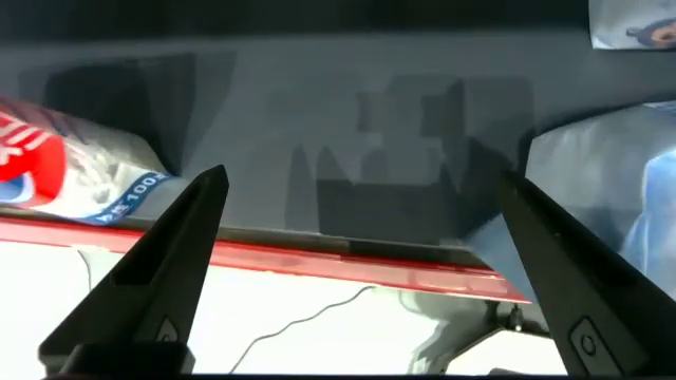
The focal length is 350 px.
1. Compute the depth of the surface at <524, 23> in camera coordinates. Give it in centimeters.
19.8
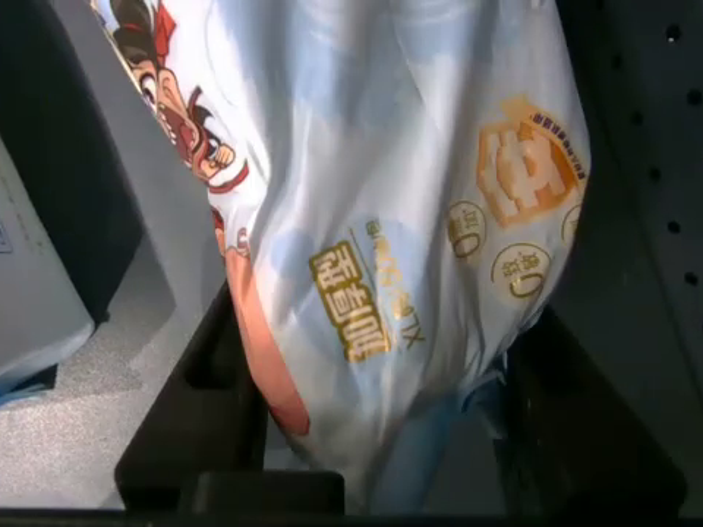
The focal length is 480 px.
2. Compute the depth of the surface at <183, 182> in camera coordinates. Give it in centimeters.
16.2
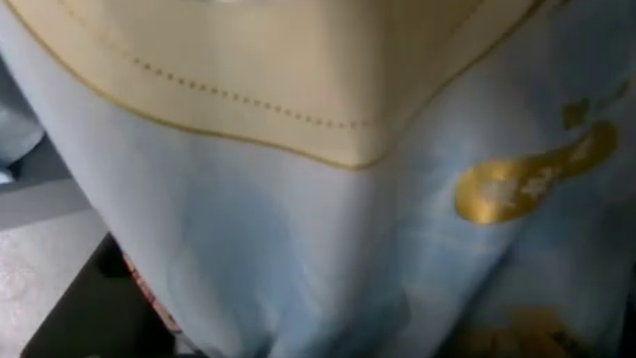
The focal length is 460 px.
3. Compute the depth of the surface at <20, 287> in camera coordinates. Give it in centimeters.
19.1
